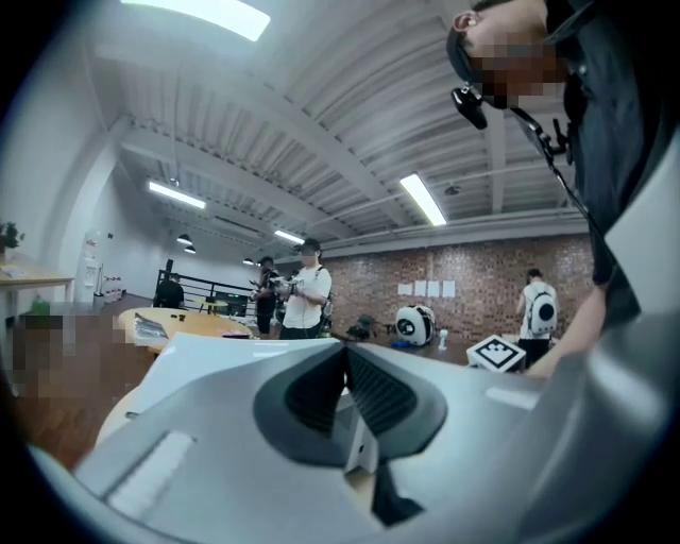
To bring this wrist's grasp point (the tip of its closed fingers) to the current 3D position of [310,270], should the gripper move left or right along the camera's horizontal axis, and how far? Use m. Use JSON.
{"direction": "left", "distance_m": 0.284}

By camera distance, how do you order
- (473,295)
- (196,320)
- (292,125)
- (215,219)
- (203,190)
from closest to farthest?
(196,320) < (292,125) < (473,295) < (203,190) < (215,219)

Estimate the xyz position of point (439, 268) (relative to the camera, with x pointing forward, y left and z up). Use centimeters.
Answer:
(275.2, -184.1, -4.2)

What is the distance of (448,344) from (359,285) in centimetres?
267.9

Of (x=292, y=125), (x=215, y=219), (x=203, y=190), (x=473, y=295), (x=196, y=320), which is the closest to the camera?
(x=196, y=320)

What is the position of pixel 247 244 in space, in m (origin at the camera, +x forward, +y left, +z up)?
(4.477, 2.882, 0.647)

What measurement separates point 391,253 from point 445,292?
1.442m

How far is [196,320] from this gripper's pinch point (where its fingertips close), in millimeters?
1537

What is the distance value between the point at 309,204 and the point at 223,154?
1818mm

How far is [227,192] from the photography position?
2.880 metres

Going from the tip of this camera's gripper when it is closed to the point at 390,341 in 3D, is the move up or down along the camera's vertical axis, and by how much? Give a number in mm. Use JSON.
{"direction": "down", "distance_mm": 693}

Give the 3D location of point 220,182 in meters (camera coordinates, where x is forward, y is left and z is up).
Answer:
(2.034, 1.929, 1.340)

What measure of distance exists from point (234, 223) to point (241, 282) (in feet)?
5.654

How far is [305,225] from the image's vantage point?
168.69 inches

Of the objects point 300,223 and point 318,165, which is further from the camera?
point 300,223

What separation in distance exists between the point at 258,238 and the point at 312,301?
13.665 ft

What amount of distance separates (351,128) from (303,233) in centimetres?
357.2

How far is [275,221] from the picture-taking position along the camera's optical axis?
4.178m

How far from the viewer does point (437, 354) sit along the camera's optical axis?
1.081m

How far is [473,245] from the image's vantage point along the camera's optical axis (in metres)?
2.397

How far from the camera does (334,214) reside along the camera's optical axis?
11.542 feet

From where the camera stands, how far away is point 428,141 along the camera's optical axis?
4.724 feet

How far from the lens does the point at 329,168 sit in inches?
84.84

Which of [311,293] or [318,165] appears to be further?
[318,165]

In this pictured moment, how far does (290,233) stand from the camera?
143.74 inches

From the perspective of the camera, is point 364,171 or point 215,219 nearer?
point 364,171

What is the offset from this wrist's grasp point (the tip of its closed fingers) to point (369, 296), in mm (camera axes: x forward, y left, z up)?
(3558, -638, -668)
